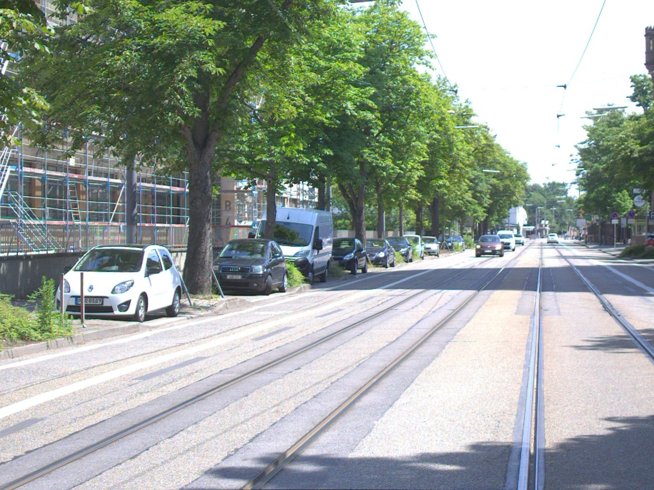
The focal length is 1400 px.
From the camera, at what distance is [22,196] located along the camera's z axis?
2231 inches

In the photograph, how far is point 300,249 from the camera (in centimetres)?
4439

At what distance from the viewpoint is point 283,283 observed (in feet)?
125

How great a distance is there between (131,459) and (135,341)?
1219 centimetres

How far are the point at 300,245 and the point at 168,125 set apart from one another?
14.5 m

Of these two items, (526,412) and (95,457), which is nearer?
(95,457)

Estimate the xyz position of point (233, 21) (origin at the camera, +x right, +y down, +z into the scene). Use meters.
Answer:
(-1.99, -4.72, 29.67)

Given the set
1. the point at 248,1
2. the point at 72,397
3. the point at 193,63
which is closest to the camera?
the point at 72,397

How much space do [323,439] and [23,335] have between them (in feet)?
33.6

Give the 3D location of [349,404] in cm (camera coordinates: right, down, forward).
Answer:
(20, 141, 1253)

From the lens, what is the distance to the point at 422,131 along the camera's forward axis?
7284 cm

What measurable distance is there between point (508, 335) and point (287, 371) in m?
6.25

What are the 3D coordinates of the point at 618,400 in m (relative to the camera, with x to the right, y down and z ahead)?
(2.68, 1.42, 12.89)

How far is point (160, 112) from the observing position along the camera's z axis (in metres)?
30.5

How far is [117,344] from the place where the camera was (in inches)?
811

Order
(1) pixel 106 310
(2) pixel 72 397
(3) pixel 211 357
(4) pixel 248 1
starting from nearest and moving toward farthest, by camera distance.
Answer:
(2) pixel 72 397 < (3) pixel 211 357 < (1) pixel 106 310 < (4) pixel 248 1

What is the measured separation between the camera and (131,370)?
15861mm

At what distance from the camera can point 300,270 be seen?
42.0 m

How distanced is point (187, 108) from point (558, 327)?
9.66m

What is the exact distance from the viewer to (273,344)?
19.9 metres

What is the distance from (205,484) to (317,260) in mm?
35831

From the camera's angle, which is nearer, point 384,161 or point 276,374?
point 276,374
